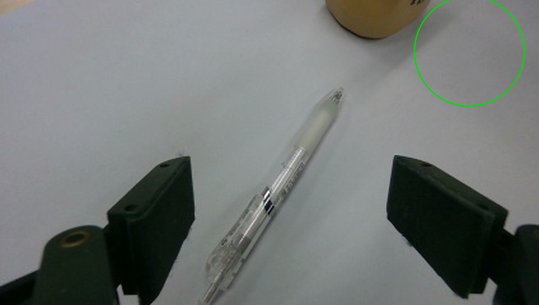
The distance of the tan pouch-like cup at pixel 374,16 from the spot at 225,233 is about 17.1 centimeters.
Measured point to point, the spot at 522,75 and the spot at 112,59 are 29.6 centimeters apart.
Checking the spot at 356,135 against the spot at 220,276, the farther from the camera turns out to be the spot at 356,135.
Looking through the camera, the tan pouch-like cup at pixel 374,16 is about 18.8 centimeters away.
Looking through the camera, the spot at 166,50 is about 20.2 centimeters away.
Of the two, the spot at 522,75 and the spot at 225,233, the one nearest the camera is the spot at 225,233.
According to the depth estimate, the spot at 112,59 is 19.8 centimeters from the camera.
